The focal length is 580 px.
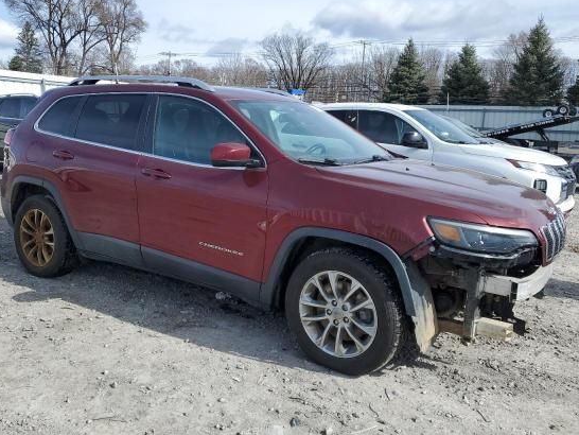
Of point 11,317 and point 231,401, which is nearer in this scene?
point 231,401

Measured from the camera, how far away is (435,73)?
66.7 meters

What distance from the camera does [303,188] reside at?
3800mm

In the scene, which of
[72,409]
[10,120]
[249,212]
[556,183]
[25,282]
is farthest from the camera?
[10,120]

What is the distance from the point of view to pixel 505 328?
3.56 meters

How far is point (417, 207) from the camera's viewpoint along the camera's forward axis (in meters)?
3.46

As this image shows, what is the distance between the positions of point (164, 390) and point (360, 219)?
61.2 inches

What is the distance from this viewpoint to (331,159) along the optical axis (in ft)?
13.9

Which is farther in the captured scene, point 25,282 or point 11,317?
point 25,282

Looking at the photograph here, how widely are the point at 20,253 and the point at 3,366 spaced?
80.6 inches

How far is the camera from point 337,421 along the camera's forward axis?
10.5 ft

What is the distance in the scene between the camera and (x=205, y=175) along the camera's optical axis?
4.22m

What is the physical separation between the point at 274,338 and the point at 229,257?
0.70 metres

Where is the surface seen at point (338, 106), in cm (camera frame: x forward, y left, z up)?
(931, -78, 177)

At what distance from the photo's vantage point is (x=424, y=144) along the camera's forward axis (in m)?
8.14

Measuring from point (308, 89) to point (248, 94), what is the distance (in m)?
59.7

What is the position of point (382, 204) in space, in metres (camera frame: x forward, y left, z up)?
(3.53, -0.56, 0.08)

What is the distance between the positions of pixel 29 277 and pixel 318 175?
3236 mm

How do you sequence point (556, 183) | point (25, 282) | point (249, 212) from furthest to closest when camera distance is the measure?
point (556, 183)
point (25, 282)
point (249, 212)

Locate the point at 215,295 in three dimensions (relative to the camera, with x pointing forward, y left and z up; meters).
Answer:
(5.14, 0.65, -0.69)

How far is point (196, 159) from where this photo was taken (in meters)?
4.34

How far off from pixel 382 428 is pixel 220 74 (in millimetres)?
66980

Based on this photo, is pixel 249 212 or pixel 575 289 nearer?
pixel 249 212
